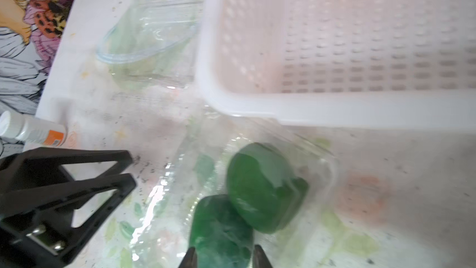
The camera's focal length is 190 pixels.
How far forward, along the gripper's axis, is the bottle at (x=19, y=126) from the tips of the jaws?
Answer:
22.2 cm
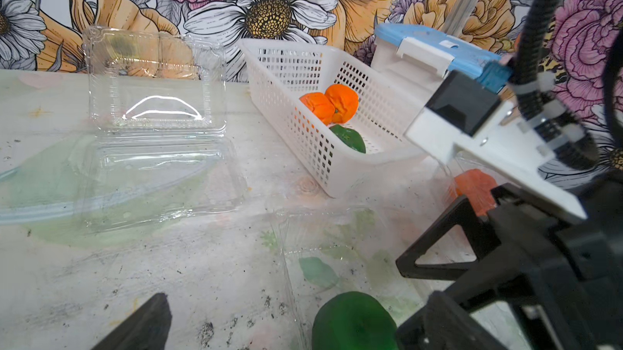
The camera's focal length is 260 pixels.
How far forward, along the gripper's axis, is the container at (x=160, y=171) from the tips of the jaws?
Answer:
22.3 cm
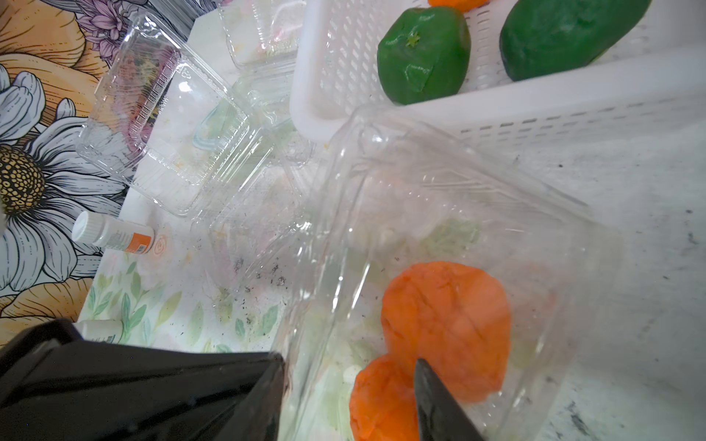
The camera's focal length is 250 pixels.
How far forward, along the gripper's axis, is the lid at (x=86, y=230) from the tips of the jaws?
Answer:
22.3 cm
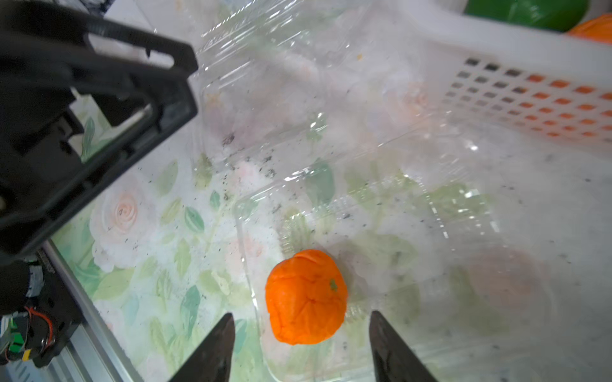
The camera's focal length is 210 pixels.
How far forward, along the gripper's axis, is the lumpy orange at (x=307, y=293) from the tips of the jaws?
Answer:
3.9 cm
